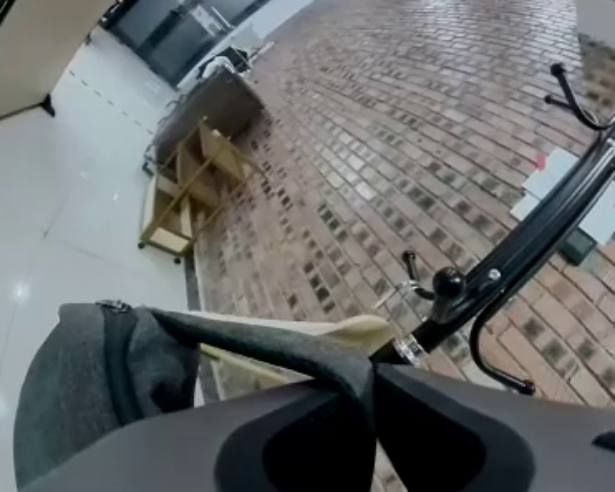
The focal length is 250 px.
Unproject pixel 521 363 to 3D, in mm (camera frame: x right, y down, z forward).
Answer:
(487, 285, 418)

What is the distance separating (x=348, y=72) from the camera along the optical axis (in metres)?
1.48

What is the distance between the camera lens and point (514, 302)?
0.48 meters

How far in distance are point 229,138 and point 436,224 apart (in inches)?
67.78

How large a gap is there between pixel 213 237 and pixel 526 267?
1.54m

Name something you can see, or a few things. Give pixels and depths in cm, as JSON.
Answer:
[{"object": "rack", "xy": [585, 189], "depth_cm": 17.6}]

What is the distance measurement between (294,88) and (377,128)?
1.16 meters

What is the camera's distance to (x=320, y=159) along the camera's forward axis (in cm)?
119.9

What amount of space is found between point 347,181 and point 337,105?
0.65m

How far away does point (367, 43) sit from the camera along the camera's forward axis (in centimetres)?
155.5

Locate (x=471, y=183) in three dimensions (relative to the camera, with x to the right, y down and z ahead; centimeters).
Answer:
(51.7, -20.8, 67.5)

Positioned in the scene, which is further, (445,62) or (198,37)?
(198,37)

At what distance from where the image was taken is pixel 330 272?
2.887 feet

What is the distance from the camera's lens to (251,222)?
1325 mm

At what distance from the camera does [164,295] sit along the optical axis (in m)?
1.32

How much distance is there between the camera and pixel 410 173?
2.765 ft

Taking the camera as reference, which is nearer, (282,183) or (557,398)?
(557,398)

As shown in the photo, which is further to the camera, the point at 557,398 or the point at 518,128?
the point at 518,128
